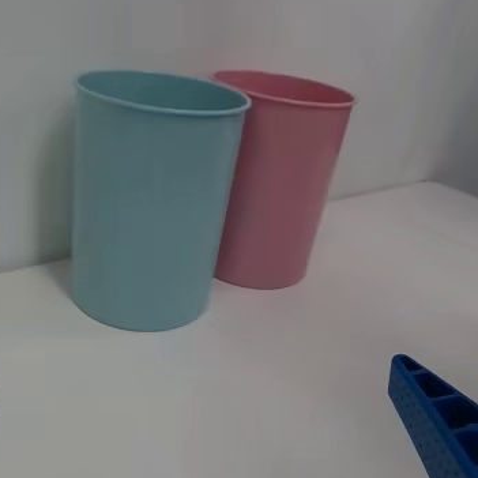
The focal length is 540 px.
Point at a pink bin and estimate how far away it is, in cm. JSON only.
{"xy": [286, 183], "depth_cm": 56.0}
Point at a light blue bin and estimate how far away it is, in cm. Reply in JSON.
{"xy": [150, 202], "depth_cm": 45.4}
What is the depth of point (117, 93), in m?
0.550
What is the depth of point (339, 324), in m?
0.562
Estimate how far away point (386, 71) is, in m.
0.842
